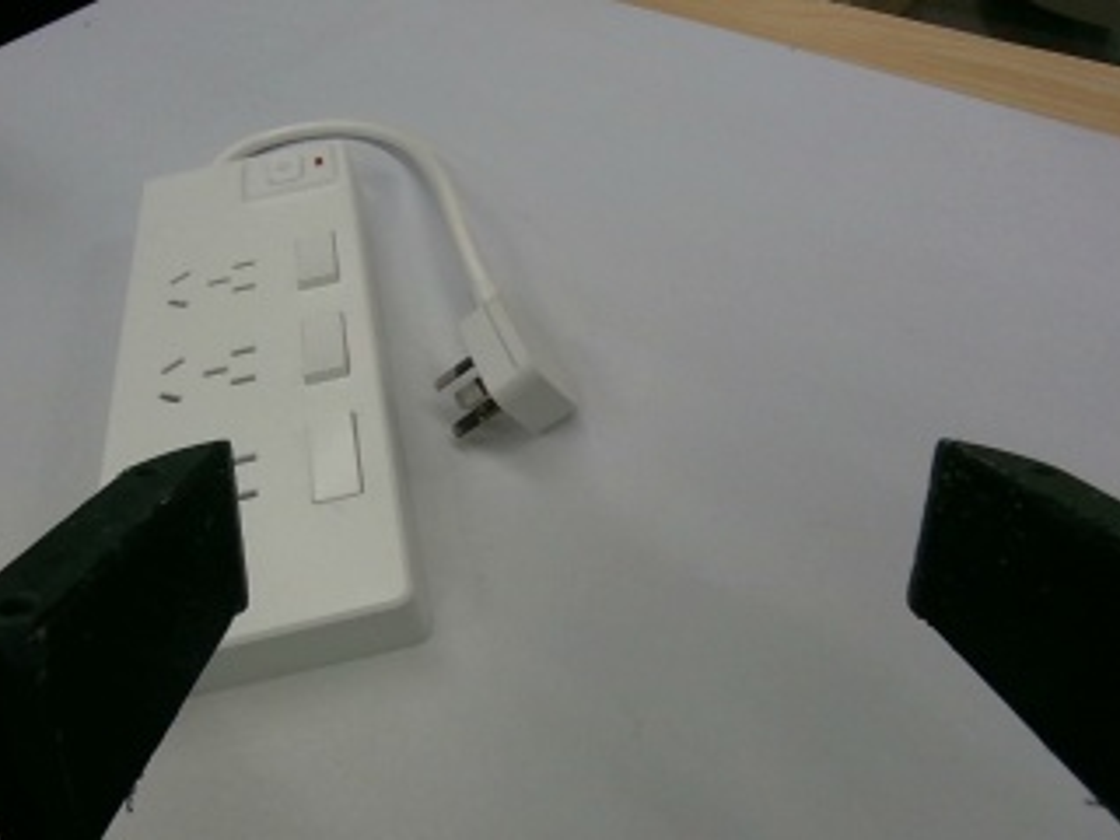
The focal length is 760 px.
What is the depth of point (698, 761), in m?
0.180
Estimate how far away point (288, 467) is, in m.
0.213
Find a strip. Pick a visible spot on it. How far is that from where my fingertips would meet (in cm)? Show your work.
Where the fingertips would meet: pixel (565, 478), depth ≈ 11.2 cm
Strip: pixel (264, 411), depth ≈ 22.6 cm
Ahead = object depth - fingertip depth = 22.6 - 11.2 = 11.4 cm
Right of the fingertips ≈ -8.1 cm
Down from the fingertips ≈ -1.1 cm
Total distance = √(ahead² + right² + down²) = √(11.4² + (-8.1)² + (-1.1)²) = 14.0 cm
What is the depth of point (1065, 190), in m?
0.288
